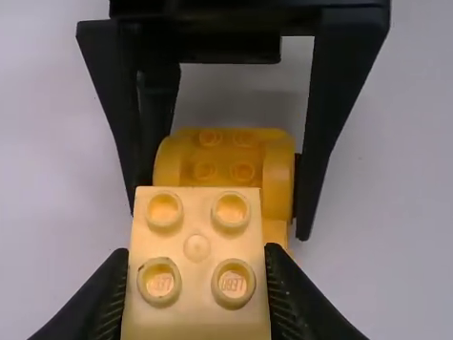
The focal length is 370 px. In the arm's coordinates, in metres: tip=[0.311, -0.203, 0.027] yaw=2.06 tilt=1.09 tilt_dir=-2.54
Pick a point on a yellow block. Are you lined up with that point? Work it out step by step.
Yellow block: pixel (196, 329)
Spot straight below the gripper: (197, 266)
Offset right in the image ≈ 0.002 m
Offset up in the image ≈ -0.016 m
Image right, in the arm's axes = (cos(yaw), sin(yaw)) = (cos(2.06), sin(2.06)) = (-0.470, 0.883)
Image up, in the arm's axes = (-sin(yaw), cos(yaw)) = (-0.883, -0.470)
Move = offset right × image right + offset up × image up = 0.002 × (-0.470, 0.883) + (-0.016) × (-0.883, -0.470) = (0.013, 0.009) m
New position = tip + move = (0.311, -0.203) + (0.013, 0.009) = (0.324, -0.194) m
Distance to move = √(0.013² + 0.009²) = 0.016 m
Lined up (within 0.02 m)? 0.016 < 0.02, so yes
